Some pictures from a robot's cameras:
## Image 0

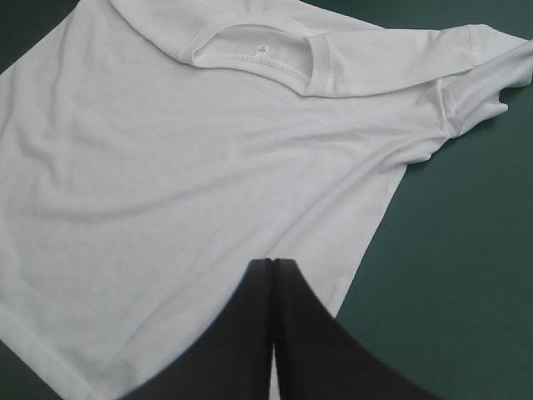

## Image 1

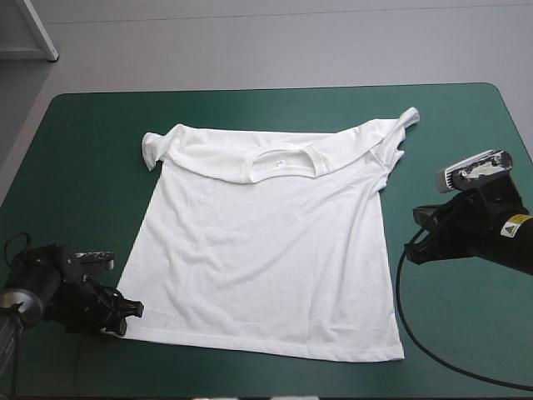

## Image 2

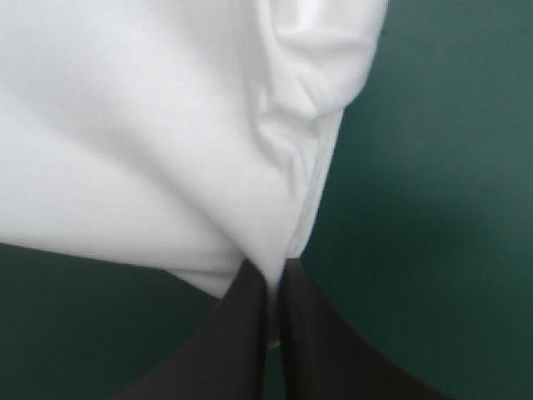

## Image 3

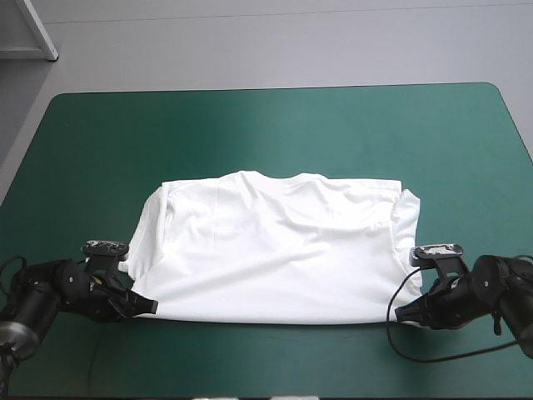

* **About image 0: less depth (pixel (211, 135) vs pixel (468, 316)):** Pixel (468, 316)
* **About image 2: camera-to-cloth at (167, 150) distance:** 131 mm
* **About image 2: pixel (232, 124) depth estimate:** 132 mm
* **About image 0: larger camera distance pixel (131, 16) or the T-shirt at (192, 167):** Pixel (131, 16)
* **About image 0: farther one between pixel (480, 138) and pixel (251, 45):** Pixel (251, 45)
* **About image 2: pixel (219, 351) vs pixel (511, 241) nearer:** Pixel (219, 351)
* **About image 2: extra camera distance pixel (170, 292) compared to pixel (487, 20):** 35 mm
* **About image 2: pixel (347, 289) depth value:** 142 mm
